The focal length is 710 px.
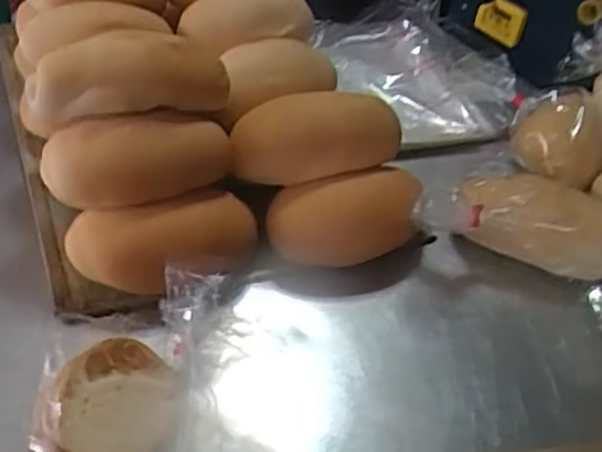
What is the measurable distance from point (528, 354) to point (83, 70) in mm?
389

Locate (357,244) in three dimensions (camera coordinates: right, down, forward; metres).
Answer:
(0.046, 0.015, 0.578)

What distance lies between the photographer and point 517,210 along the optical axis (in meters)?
0.586

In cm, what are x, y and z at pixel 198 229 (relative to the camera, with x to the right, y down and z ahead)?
(-7.5, 0.2, 51.3)

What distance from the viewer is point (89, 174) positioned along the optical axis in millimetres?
503

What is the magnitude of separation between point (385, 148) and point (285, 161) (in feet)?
0.277

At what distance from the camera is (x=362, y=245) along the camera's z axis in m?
0.580

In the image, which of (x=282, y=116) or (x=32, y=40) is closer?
(x=282, y=116)

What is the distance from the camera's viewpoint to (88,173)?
1.649ft

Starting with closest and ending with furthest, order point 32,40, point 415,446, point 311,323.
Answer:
point 415,446 < point 311,323 < point 32,40

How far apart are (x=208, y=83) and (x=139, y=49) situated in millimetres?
56

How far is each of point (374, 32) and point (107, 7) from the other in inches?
12.70

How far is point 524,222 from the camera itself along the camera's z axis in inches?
23.18

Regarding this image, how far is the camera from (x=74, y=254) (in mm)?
526

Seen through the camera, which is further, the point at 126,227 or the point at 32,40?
the point at 32,40

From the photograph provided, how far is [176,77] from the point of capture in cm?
51.5

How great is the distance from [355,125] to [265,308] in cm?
16.6

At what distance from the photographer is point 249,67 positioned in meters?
0.615

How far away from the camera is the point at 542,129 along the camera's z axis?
26.93 inches

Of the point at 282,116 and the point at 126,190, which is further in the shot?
the point at 282,116

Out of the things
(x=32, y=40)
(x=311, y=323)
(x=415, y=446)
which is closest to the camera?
(x=415, y=446)

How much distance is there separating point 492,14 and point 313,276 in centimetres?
45.2

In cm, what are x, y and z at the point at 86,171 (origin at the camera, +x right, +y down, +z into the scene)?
(-15.4, -3.9, 50.2)
